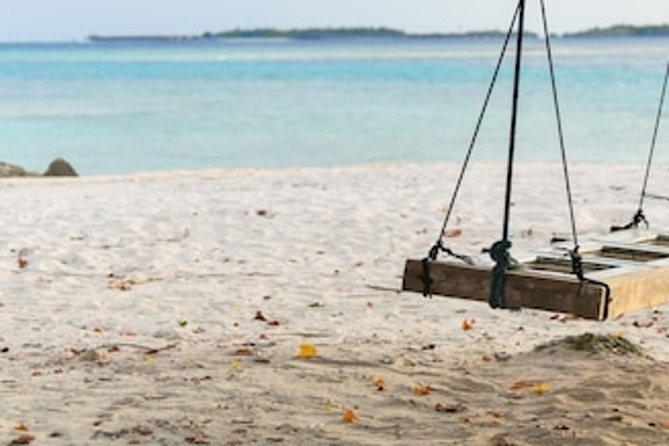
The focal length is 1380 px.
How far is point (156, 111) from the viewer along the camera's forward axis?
112 feet

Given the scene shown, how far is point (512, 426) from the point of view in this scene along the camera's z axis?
17.0 ft

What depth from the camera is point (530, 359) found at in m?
6.24

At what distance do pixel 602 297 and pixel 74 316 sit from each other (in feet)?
13.5

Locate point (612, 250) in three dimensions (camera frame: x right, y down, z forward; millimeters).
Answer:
(1138, 114, 5580)

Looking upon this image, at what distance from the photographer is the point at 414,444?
16.4 ft

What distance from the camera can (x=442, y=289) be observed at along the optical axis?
484 centimetres

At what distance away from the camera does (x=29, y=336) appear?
724cm

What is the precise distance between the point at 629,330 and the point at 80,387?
2.92 meters

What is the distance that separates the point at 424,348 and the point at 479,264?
1.93 metres

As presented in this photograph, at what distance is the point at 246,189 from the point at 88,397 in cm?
791

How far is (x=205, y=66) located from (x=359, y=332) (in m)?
61.6

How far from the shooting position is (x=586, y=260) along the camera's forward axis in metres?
5.25

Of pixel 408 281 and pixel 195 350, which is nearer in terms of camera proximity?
pixel 408 281

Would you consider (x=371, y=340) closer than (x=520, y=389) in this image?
No

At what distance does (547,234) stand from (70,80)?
143 feet

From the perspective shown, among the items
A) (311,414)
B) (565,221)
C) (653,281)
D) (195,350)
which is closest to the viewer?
(653,281)

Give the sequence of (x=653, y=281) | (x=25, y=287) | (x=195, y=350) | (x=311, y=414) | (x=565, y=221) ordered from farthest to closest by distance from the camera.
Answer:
(x=565, y=221), (x=25, y=287), (x=195, y=350), (x=311, y=414), (x=653, y=281)

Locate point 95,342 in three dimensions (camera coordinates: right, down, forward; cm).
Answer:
(-119, 60, 706)

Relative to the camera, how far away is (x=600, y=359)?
20.0 feet

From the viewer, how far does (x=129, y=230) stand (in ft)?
34.9

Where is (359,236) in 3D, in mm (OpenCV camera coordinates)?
(181, 97, 10099)

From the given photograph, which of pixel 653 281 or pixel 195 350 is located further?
pixel 195 350
